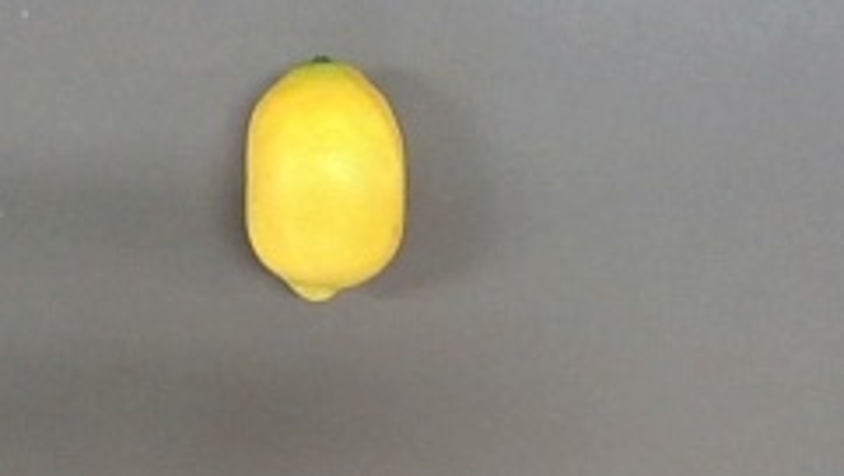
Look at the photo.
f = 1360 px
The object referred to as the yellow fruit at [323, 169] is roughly 90 mm long.
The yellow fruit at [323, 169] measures 58 mm across.
